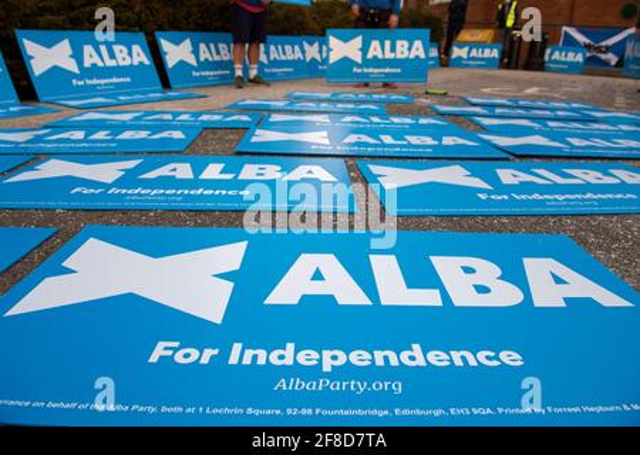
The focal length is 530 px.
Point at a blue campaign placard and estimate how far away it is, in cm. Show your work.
Pixel: (367, 142)
Edges: (242, 140), (507, 157)
Size in the image = sqrt((507 - 242)**2 + (157 - 140)**2) = 266 px
Real size ~ 82.0 cm
Depth = focal length * real size / size in the image = 530 * 82.0 / 266 = 163.4 cm
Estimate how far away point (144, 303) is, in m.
0.982
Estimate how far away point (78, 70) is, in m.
2.260
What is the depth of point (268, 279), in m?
1.029
